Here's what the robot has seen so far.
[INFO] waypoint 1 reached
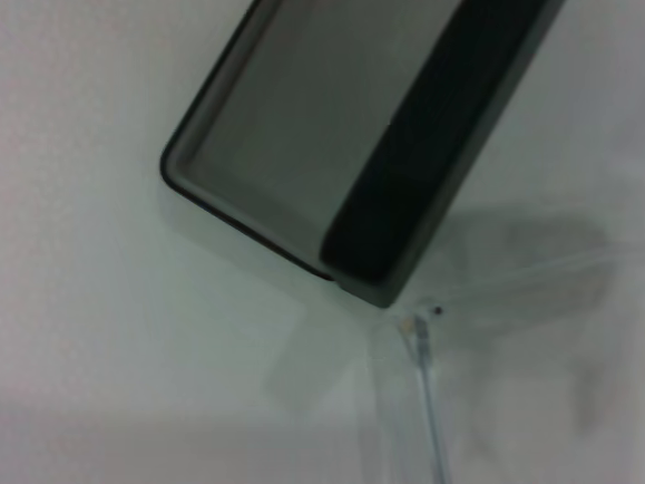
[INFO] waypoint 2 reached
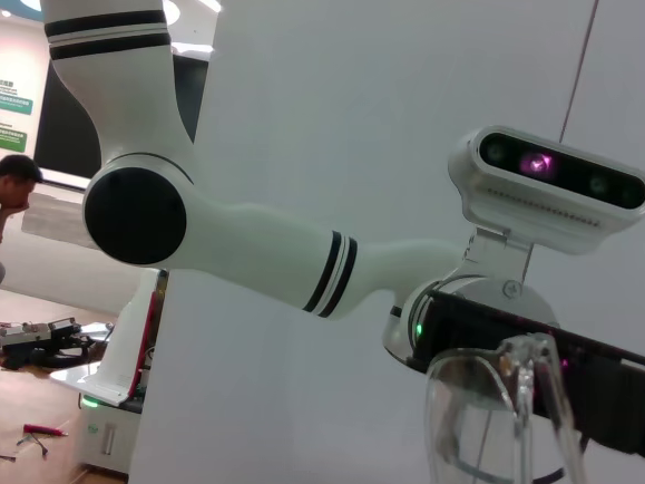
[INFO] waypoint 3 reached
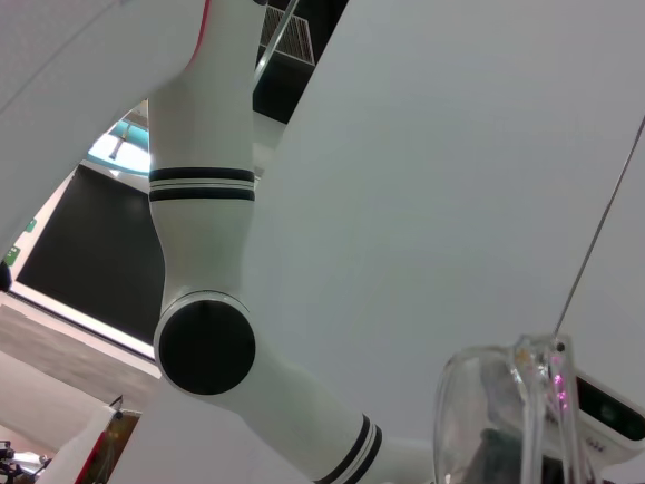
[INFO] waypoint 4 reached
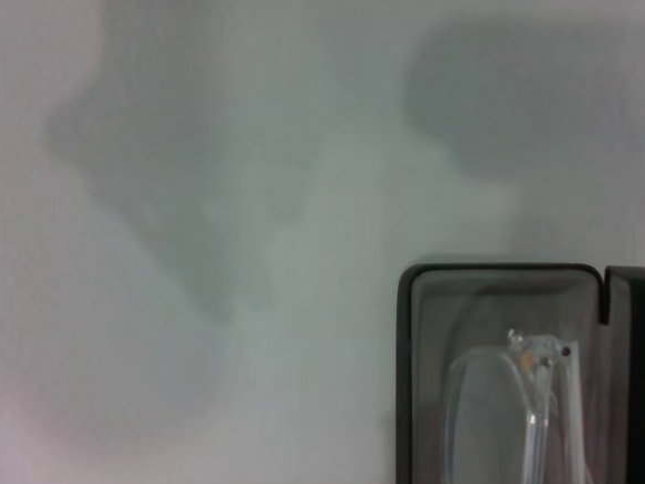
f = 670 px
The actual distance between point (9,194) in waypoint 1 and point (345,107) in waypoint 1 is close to 112 mm.
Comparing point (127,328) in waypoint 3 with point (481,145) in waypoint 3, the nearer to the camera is point (481,145) in waypoint 3.
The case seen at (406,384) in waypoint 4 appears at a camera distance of 226 mm.
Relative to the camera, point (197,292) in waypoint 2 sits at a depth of 754 mm.
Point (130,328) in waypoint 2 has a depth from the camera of 2089 mm.
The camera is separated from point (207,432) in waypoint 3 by 748 mm.
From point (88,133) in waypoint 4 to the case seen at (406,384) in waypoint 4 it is 130 mm.
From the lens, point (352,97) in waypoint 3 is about 808 mm away.
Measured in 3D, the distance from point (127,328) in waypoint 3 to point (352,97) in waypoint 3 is 4462 mm.
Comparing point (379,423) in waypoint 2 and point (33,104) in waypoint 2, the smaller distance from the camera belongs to point (379,423) in waypoint 2.
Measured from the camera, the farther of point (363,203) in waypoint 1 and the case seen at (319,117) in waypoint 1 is the case seen at (319,117) in waypoint 1.
